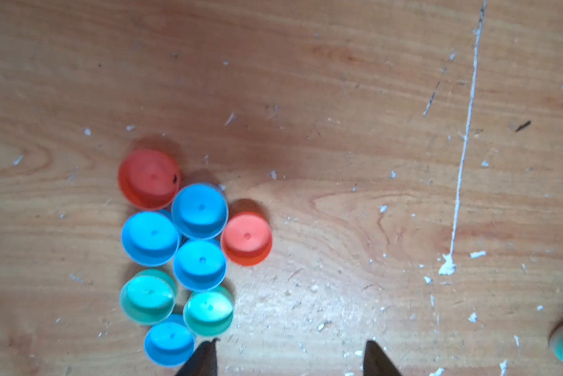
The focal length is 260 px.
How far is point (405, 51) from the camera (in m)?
0.130
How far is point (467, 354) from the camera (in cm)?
18.3
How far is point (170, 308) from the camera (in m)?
0.141
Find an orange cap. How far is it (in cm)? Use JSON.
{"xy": [147, 171], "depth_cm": 12.6}
